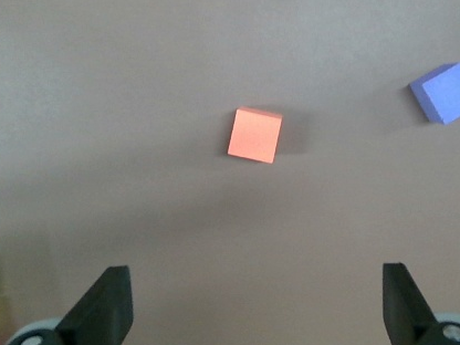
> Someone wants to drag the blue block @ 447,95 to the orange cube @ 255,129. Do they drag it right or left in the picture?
left
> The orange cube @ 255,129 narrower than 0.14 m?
yes
